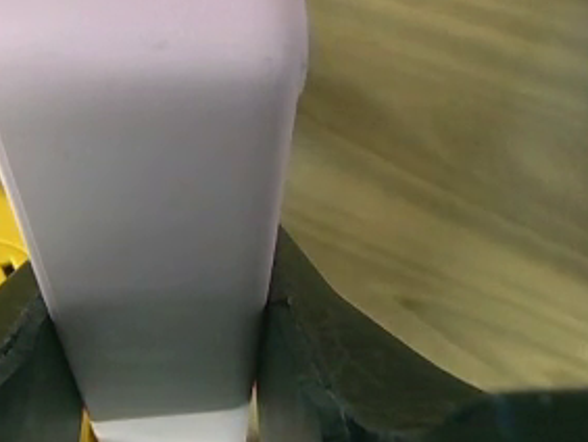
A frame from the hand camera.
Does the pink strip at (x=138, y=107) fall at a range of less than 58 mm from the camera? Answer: no
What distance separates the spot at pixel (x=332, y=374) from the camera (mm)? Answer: 86 mm
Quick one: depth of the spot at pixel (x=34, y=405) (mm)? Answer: 95 mm
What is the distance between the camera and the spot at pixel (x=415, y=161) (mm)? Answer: 233 mm
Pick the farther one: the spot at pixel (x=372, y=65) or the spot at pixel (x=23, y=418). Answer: the spot at pixel (x=372, y=65)
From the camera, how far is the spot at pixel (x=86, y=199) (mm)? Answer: 85 mm
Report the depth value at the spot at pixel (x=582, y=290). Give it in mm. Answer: 230 mm
